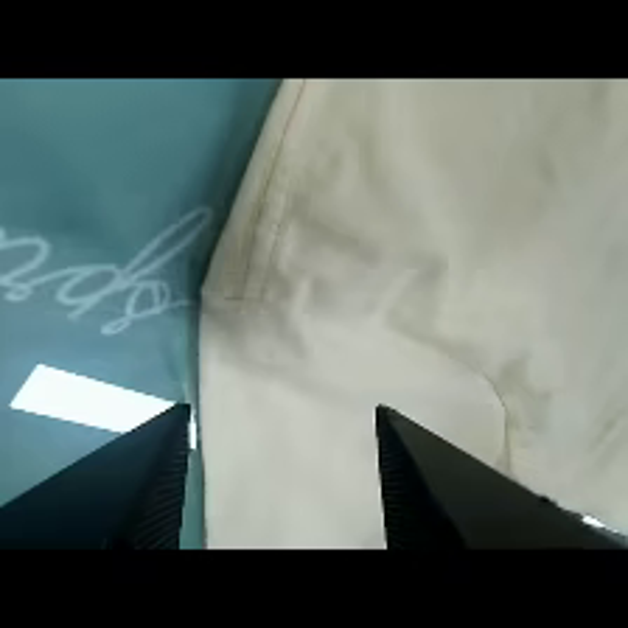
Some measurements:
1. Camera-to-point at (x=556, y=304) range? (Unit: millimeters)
296 millimeters
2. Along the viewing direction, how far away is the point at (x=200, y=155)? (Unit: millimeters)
172 millimeters
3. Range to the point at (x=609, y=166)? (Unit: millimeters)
261 millimeters
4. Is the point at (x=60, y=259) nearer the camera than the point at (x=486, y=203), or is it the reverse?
The point at (x=60, y=259)
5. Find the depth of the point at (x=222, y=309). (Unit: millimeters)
204 millimeters
